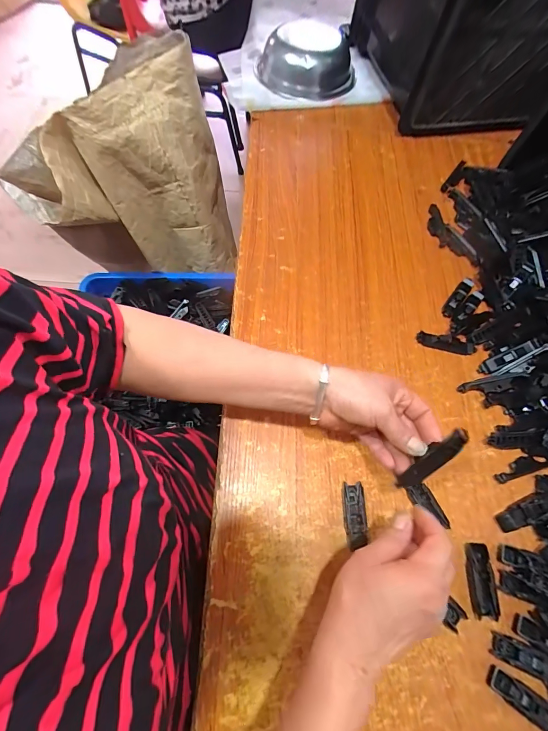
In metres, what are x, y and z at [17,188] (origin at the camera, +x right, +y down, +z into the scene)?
(-0.403, -0.278, 0.528)

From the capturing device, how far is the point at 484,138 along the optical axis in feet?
2.02

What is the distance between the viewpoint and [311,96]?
64.0 cm

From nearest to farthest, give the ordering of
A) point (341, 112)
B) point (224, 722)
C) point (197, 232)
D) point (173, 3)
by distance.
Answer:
point (224, 722), point (341, 112), point (197, 232), point (173, 3)

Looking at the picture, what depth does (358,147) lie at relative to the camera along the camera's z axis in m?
0.59

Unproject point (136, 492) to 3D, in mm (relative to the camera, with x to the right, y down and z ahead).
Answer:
(-99, 91, 241)

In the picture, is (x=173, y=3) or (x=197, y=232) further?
(x=173, y=3)

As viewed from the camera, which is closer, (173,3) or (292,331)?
(292,331)

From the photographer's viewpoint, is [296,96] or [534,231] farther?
[296,96]

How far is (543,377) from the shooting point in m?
0.41

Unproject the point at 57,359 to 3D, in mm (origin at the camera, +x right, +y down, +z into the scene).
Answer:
(-147, -4, 228)

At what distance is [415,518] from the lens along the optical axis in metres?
0.31

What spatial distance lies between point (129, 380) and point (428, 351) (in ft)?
1.23

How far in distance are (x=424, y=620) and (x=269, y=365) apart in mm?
232

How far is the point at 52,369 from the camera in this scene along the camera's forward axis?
22.9cm

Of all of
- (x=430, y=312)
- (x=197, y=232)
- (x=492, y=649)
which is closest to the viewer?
(x=492, y=649)

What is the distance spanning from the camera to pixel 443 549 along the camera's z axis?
0.884ft

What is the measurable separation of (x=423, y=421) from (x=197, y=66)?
1362 mm

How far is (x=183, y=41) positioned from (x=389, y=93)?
378 millimetres

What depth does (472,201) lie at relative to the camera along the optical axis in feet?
1.83

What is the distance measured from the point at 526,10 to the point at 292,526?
74.7 centimetres

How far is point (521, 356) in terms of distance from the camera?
428mm

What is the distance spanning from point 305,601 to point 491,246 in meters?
0.55
